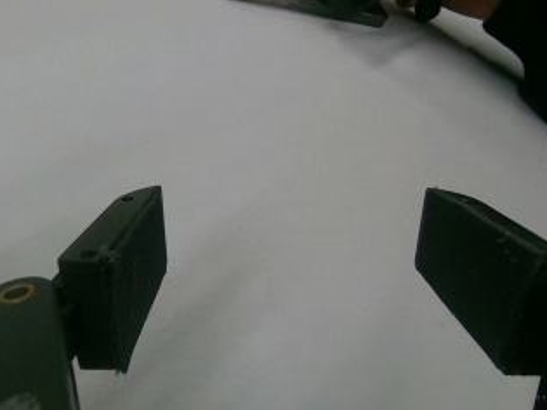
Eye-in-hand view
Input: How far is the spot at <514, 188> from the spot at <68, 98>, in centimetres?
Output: Close to 29.9 centimetres.
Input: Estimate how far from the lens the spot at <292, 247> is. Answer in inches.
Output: 7.2 inches from the camera.
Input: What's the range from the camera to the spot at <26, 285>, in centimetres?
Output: That's 6.6 centimetres.
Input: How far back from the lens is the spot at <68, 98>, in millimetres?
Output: Depth: 186 millimetres.
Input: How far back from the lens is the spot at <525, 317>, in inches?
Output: Around 2.9 inches.
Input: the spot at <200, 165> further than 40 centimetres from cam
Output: no
